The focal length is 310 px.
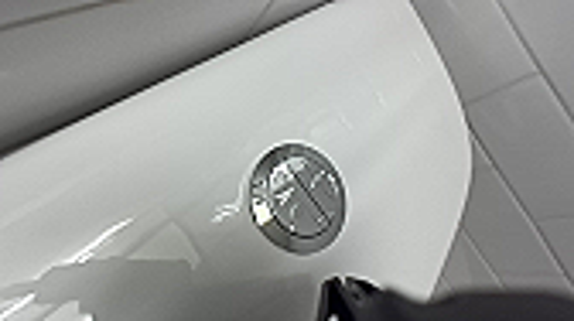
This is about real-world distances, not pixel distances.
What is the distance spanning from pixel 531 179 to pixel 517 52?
0.128 m

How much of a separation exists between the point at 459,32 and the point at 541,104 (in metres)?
0.097

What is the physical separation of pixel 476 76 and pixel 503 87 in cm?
2.5

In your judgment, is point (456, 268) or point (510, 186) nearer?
point (510, 186)

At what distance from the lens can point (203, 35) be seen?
0.176 m

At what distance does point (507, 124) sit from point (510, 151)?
0.030m

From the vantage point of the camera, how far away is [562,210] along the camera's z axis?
0.303 meters

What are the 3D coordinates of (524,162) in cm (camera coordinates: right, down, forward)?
(24.1, -0.7, 30.4)

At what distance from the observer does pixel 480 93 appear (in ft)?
0.981

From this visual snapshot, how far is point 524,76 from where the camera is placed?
26.8 centimetres

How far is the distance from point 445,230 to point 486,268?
25.5 centimetres

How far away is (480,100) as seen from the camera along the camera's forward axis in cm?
30.2

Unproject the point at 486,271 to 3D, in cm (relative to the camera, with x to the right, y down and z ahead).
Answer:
(27.1, 13.6, 40.4)

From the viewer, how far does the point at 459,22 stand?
11.26 inches

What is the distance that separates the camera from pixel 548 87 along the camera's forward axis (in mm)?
261

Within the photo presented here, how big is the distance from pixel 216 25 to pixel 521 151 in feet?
1.010

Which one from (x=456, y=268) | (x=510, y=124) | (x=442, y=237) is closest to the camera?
(x=442, y=237)

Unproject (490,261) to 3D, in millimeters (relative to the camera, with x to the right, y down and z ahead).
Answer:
(267, 119, 392)

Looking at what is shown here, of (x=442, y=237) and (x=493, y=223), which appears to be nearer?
(x=442, y=237)

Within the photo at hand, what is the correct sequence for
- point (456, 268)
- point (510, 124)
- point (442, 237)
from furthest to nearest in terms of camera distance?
point (456, 268), point (510, 124), point (442, 237)

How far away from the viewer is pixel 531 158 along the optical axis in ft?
0.977

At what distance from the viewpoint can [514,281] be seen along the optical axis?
15.06 inches

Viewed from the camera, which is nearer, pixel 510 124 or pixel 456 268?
pixel 510 124
